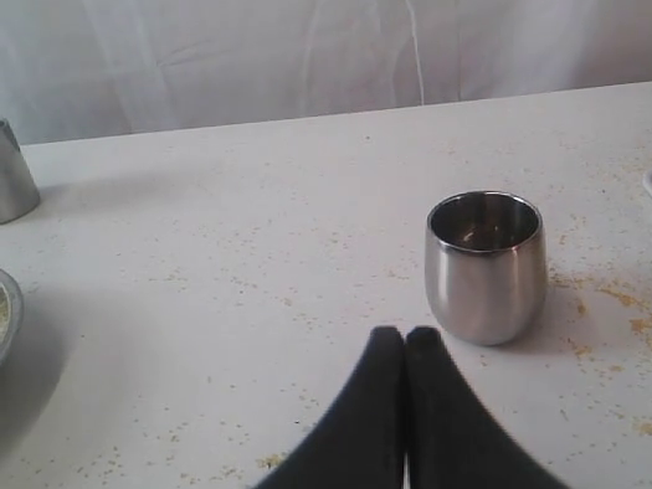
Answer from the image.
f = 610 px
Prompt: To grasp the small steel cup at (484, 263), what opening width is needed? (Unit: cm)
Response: 7.1 cm

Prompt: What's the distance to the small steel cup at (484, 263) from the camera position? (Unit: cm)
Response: 33.3 cm

